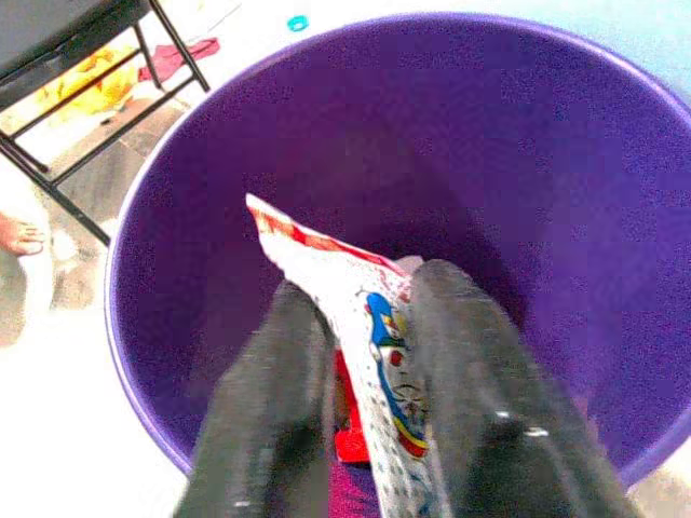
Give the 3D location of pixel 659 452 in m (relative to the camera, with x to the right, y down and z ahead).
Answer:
(0.099, 0.064, 0.138)

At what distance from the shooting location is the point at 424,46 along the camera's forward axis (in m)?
0.27

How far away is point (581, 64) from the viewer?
22.8cm

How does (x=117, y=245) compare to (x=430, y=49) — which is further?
(x=430, y=49)

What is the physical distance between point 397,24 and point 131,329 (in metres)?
0.22

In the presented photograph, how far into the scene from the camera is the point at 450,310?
7.3cm

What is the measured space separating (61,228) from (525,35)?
4.067ft

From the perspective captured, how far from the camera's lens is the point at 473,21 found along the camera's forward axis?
249 millimetres

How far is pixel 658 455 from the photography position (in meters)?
0.14

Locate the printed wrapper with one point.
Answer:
(368, 313)

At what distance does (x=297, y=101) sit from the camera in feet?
0.94

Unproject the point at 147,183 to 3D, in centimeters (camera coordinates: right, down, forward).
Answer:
(-10.6, -3.6, 23.6)

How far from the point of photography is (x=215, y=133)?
0.27m

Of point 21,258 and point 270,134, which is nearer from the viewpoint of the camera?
point 270,134

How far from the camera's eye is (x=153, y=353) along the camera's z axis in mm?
206

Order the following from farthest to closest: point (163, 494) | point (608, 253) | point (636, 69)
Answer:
point (163, 494) > point (608, 253) > point (636, 69)

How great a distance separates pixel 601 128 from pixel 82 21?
932 millimetres

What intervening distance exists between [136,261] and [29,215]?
124.4 centimetres
